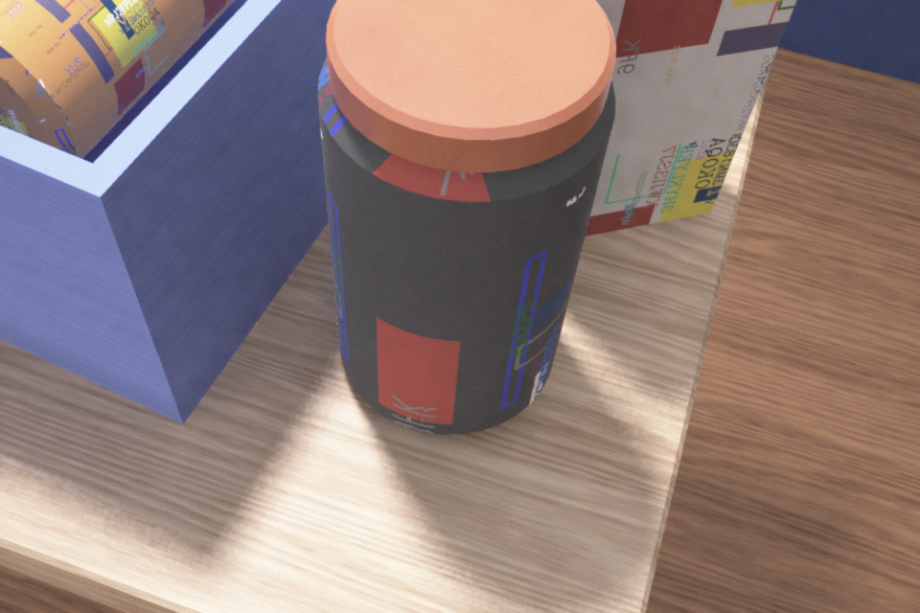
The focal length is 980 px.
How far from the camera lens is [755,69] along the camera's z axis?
34.9cm

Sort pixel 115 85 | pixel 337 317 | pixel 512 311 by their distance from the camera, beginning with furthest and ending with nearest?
pixel 115 85 → pixel 337 317 → pixel 512 311

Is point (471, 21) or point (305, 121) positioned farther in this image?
point (305, 121)

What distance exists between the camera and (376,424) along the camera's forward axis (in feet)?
1.15

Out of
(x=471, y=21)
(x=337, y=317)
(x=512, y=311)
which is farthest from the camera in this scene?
(x=337, y=317)

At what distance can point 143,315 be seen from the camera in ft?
0.95

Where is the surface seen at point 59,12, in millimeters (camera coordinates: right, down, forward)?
(-145, -106, 356)

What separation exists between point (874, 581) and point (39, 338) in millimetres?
1245

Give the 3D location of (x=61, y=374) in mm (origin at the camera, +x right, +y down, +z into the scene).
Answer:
(-143, 25, 354)

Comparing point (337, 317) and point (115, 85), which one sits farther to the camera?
point (115, 85)

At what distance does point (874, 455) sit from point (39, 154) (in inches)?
54.60

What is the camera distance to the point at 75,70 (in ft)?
1.18

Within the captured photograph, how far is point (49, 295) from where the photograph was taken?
1.017 feet

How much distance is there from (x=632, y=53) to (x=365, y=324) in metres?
0.13

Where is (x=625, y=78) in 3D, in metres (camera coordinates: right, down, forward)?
(0.056, -0.078, 0.334)

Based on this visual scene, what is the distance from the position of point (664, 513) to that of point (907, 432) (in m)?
1.26

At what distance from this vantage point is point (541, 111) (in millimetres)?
233

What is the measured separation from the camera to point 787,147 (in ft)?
5.82

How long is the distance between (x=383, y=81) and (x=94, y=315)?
13.2 centimetres

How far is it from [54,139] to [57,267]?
9.3 centimetres

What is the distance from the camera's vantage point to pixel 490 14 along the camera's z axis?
0.827 feet

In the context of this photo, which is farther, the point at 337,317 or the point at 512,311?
the point at 337,317

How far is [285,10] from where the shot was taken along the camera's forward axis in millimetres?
300
